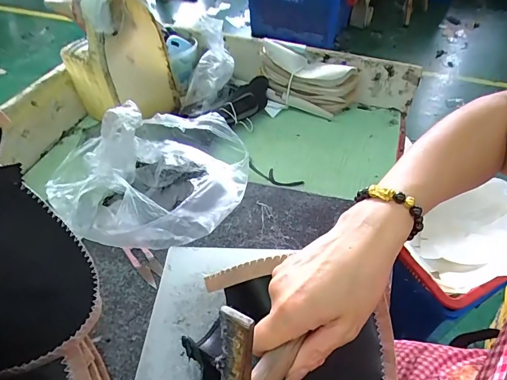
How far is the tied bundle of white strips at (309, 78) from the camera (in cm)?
62.6
